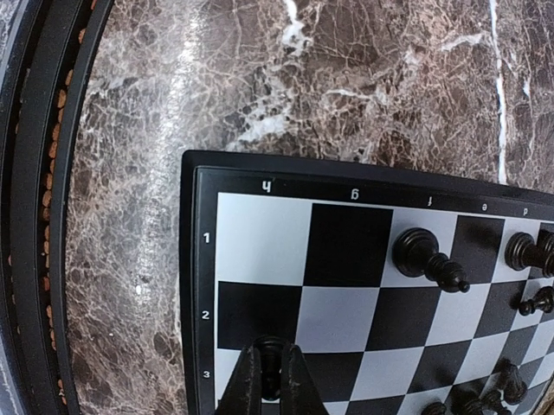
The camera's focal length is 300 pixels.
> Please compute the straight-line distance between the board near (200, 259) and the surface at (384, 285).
7.2 centimeters
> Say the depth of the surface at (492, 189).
10.5 centimeters
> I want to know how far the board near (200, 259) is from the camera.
10.5 centimeters
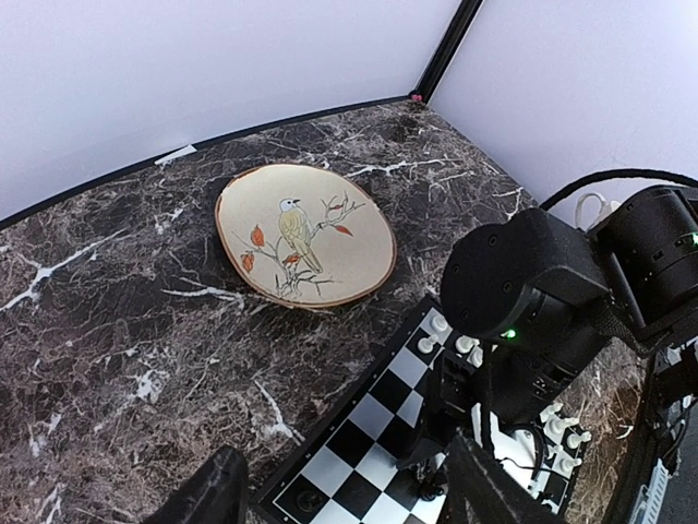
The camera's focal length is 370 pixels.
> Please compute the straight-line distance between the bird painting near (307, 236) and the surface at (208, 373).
18.3 centimeters
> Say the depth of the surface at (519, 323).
15.9 centimeters
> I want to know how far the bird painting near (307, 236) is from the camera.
40.9 centimeters
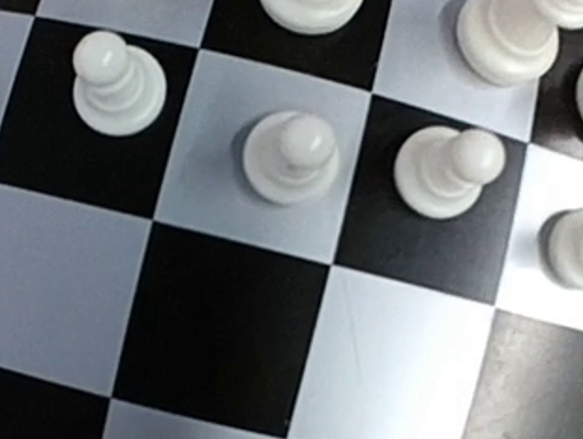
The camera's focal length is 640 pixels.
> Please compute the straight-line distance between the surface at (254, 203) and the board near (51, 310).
4.0 centimeters
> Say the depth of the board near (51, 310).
10.5 centimeters
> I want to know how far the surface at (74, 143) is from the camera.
10.7 centimeters
